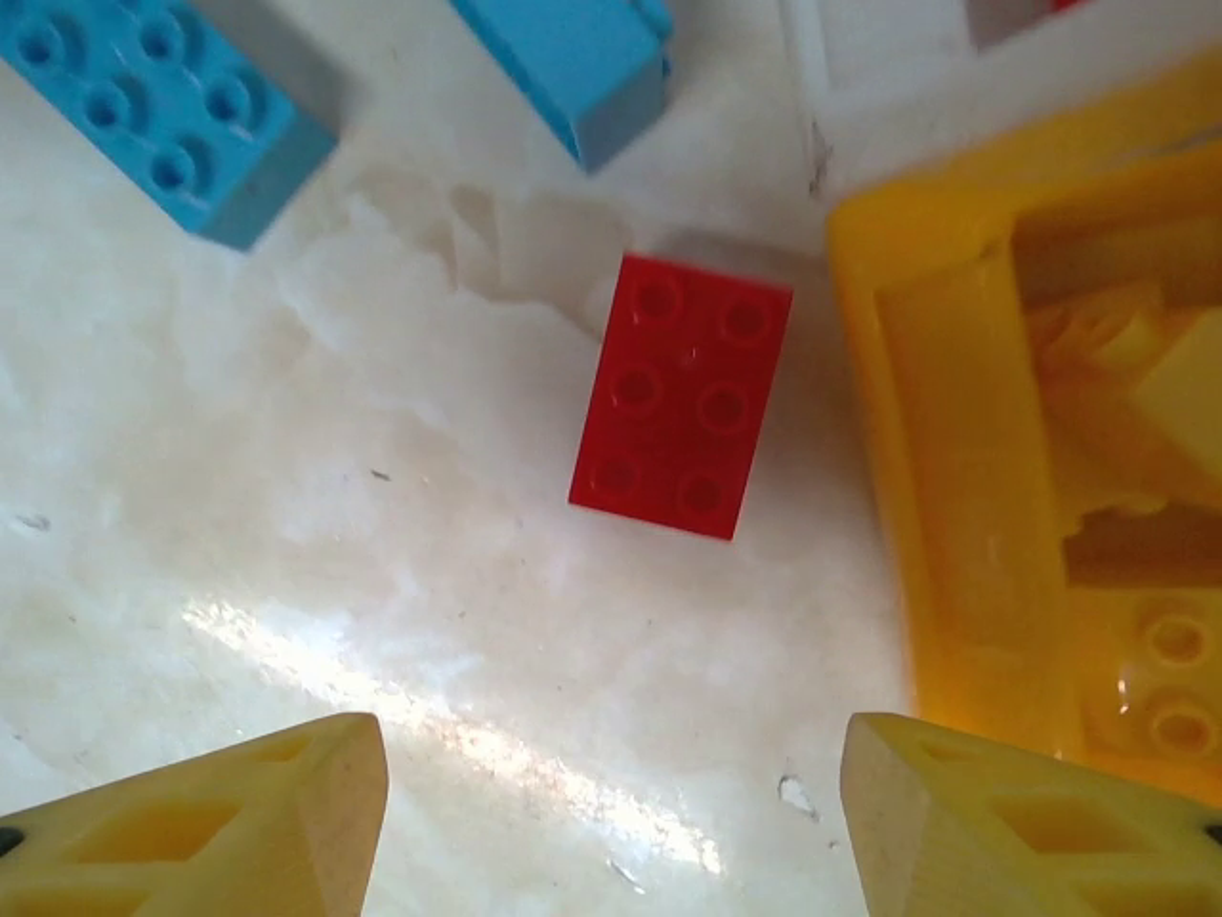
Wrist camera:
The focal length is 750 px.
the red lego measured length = 46 millimetres
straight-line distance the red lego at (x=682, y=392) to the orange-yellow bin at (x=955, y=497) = 49 millimetres
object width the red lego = 31 millimetres
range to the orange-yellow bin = 117 millimetres
